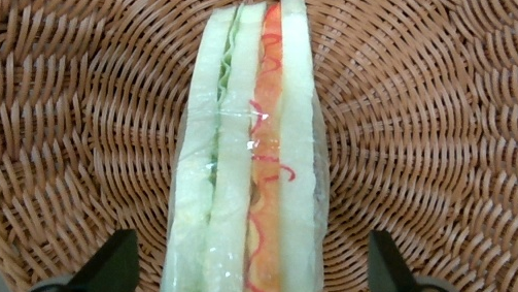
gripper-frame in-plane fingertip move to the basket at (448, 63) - 4 inches to the right / 3 inches up
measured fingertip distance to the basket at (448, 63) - 5 inches
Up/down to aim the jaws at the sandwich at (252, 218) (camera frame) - up
